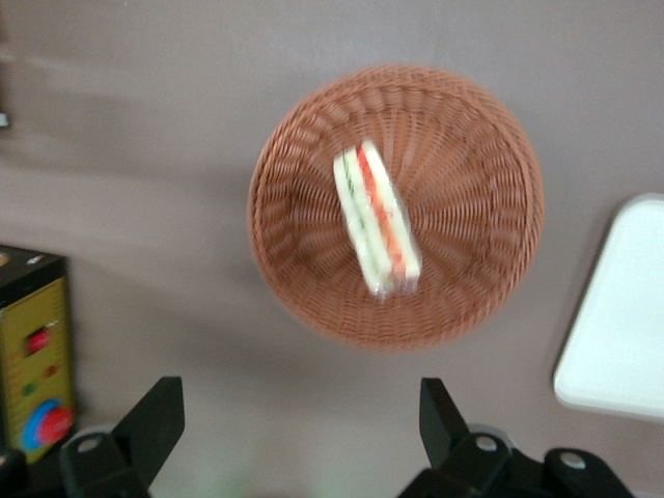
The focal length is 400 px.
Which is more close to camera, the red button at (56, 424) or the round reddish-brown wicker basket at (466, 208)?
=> round reddish-brown wicker basket
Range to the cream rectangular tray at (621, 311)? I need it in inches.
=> 18.7
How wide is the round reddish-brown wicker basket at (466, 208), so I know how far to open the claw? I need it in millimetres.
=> 289
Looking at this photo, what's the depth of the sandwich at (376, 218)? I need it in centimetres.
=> 36.5
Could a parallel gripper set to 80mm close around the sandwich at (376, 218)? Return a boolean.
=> true
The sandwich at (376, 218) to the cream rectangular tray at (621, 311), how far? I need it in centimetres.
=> 33.8
